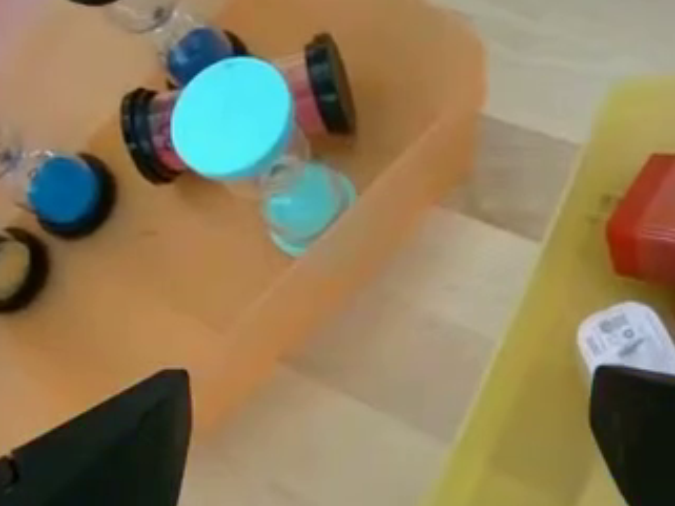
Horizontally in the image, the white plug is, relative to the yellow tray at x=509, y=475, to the right.
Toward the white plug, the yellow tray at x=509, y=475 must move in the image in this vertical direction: up.
